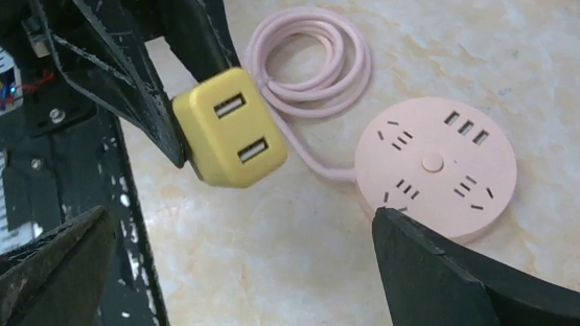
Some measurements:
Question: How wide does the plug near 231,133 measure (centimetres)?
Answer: 3.2 cm

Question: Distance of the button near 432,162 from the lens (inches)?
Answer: 12.4 in

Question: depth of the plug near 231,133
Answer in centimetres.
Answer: 15.8 cm

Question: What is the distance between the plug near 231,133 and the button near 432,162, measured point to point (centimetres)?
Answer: 20.5 cm

